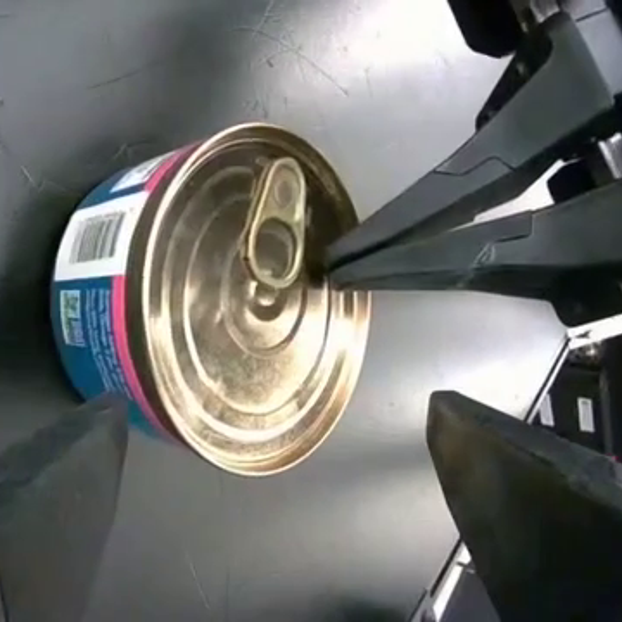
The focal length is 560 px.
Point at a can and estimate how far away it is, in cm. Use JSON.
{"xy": [208, 327], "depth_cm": 13.4}
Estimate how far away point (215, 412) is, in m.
0.13
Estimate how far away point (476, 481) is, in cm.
8.8
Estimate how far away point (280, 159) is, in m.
0.15
